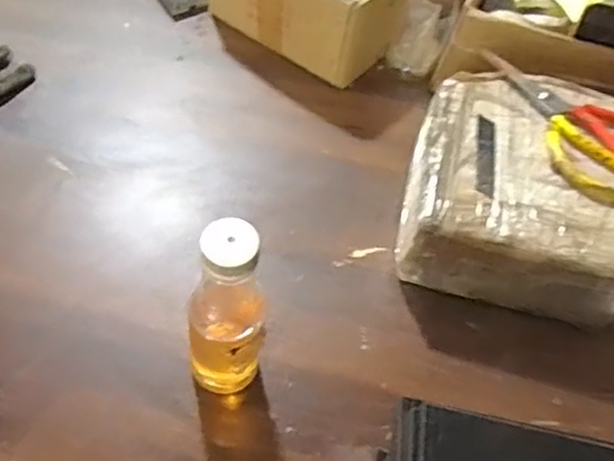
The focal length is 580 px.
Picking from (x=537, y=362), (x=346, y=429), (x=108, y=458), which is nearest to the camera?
(x=108, y=458)

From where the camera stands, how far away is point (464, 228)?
0.551 metres

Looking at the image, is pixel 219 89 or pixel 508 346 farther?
pixel 219 89

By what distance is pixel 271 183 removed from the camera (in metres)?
0.660

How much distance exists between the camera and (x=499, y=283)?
0.581 metres

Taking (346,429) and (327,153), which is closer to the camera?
(346,429)

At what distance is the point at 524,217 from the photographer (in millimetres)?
560

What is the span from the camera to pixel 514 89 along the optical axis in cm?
64.8

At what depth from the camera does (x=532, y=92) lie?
64.5cm

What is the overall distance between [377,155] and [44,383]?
443mm

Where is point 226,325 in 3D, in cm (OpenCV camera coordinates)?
(-6.3, 7.3, 44.1)

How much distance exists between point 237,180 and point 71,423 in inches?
12.51

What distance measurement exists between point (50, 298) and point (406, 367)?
355mm

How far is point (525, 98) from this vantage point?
64.3cm

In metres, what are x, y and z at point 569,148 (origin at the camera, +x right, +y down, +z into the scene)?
(0.239, -0.076, 0.609)

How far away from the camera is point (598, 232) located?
55.9 centimetres

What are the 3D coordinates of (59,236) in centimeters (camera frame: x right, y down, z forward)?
(-27.4, 0.6, 60.5)

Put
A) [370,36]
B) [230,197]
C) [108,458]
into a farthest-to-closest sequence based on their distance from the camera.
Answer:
[370,36] → [230,197] → [108,458]

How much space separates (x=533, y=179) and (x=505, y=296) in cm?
11.1

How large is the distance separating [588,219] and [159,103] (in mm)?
474

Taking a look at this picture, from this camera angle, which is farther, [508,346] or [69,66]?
[69,66]

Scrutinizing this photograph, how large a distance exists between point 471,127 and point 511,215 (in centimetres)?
10.3

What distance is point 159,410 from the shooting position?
1.678 ft
